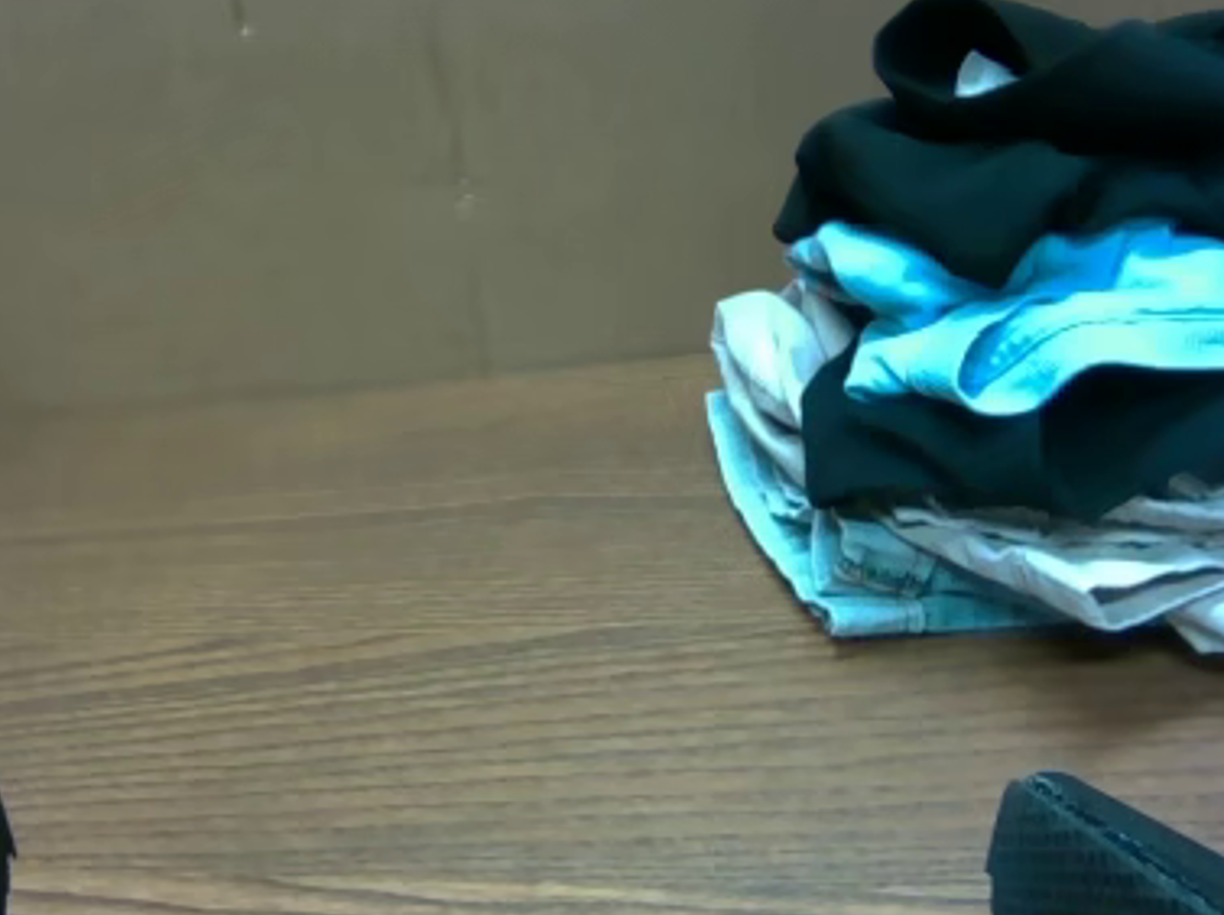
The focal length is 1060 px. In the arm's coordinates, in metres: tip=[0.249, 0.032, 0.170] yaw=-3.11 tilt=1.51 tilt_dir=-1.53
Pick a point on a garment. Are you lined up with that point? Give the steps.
Garment: pixel (1144, 296)
Going straight down, the gripper lands: below the image
Gap right in the image ≈ 0.178 m
Gap up in the image ≈ 0.221 m
Image right, in the arm's axes = (cos(yaw), sin(yaw)) = (cos(-3.11), sin(-3.11)) = (-1.000, -0.032)
Image up, in the arm's axes = (-sin(yaw), cos(yaw)) = (0.032, -1.000)
Move = gap right * image right + gap up * image up = 0.178 * (-1.000, -0.032) + 0.221 * (0.032, -1.000) = (-0.171, -0.227) m
New position = tip + move = (0.249, 0.032) + (-0.171, -0.227) = (0.078, -0.195) m
Distance to move = sqrt((-0.171)^2 + (-0.227)^2) = 0.284 m
Lined up (within 0.02 m)? 0.284 >= 0.02, so no
